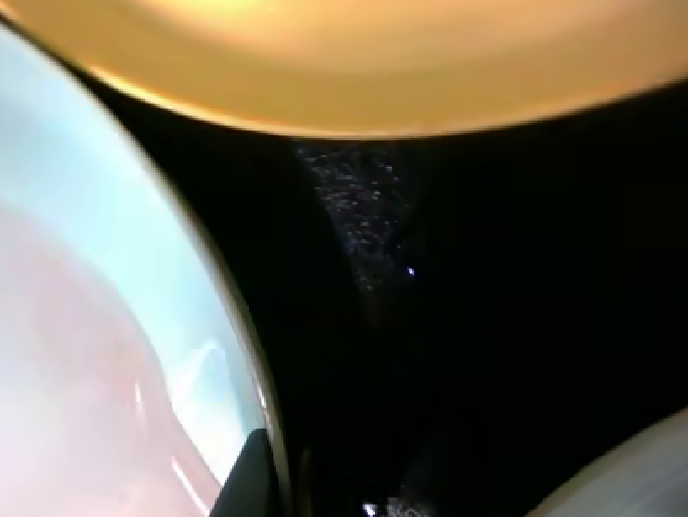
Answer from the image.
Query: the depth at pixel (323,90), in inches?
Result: 3.1 in.
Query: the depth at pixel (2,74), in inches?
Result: 3.7 in.
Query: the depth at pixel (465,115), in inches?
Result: 2.9 in.
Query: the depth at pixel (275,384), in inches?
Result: 3.9 in.
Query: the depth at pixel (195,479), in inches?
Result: 3.9 in.
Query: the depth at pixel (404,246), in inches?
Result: 3.6 in.
